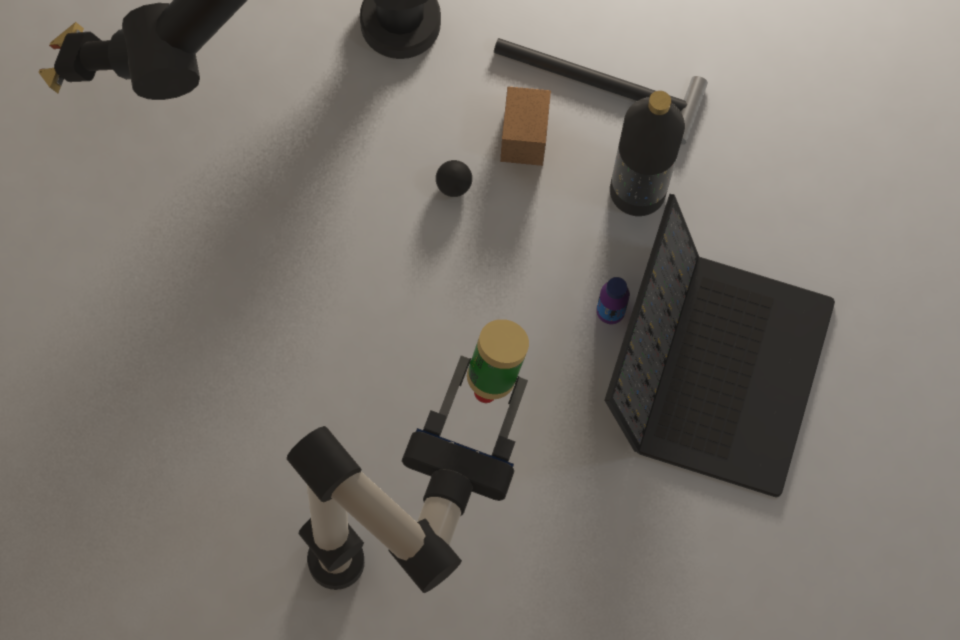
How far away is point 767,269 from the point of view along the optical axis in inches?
114.11

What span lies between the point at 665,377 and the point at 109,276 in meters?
0.849

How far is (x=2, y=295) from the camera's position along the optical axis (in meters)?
2.857

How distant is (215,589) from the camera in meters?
2.713

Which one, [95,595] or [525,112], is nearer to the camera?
[95,595]

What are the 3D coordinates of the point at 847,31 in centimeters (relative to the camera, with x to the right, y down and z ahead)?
(58.7, -46.1, 304.0)

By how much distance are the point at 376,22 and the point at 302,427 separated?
660mm

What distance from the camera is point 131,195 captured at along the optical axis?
114.82 inches

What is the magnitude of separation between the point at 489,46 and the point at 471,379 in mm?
750

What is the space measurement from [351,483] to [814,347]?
89.4cm

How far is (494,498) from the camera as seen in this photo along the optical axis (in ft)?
7.815

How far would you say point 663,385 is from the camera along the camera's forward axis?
2.819 m

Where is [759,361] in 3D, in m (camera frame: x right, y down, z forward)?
(0.416, 0.062, 2.835)

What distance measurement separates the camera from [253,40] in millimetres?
3011

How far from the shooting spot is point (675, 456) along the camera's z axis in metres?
2.783

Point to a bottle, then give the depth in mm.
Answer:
(613,301), 2785 mm

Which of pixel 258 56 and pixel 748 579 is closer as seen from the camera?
pixel 748 579
